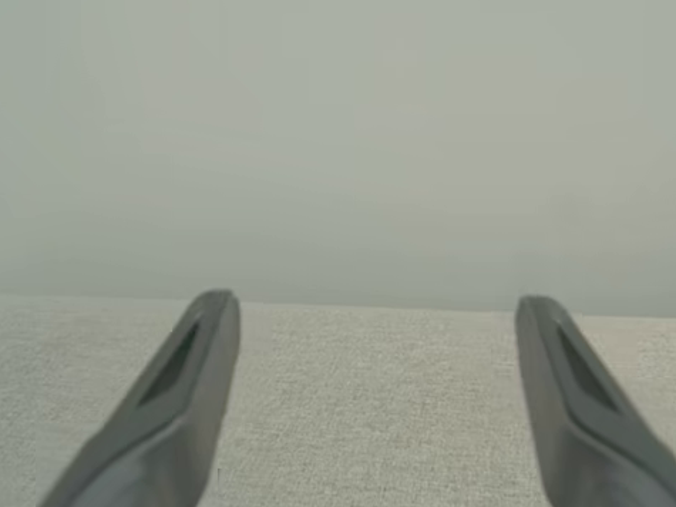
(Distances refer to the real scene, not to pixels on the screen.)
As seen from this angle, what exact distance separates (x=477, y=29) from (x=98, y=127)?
403 millimetres

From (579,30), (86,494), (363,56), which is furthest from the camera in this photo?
(363,56)

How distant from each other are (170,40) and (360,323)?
1.195 feet

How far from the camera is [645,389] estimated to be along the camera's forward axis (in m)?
0.373

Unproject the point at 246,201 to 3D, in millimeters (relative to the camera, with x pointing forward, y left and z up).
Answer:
(726, 94, 54)

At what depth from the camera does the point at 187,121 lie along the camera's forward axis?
0.704m

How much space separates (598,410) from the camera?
8.3 cm

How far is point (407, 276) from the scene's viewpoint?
70.8 cm

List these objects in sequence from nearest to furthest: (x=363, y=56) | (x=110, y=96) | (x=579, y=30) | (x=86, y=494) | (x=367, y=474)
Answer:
(x=86, y=494) → (x=367, y=474) → (x=579, y=30) → (x=363, y=56) → (x=110, y=96)

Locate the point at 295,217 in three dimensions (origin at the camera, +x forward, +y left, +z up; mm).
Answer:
(716, 43, 37)

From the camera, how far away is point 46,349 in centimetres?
46.1

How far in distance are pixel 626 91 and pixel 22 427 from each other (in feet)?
1.661

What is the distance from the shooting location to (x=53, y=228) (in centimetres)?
82.0

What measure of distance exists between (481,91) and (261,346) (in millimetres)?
311

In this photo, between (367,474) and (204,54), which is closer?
(367,474)

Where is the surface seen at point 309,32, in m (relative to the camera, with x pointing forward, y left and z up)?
(0.627, 0.025, 0.199)

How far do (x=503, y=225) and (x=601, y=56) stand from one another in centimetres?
17.3

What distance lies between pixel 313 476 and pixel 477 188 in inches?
15.15

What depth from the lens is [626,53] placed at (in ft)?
1.832

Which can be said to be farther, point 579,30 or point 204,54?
point 204,54

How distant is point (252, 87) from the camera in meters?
0.668

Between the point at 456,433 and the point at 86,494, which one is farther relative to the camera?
the point at 456,433

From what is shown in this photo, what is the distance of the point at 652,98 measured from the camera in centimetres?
56.8
